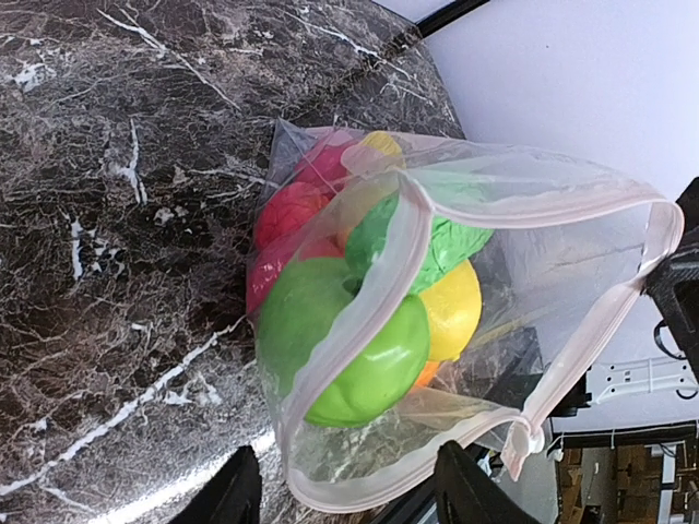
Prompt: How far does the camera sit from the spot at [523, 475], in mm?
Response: 579

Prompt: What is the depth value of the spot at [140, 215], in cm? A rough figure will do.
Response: 24

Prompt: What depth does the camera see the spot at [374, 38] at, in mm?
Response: 533

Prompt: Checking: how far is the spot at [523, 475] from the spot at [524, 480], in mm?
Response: 15

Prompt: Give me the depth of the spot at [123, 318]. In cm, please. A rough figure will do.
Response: 22

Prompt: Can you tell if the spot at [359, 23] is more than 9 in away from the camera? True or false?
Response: true

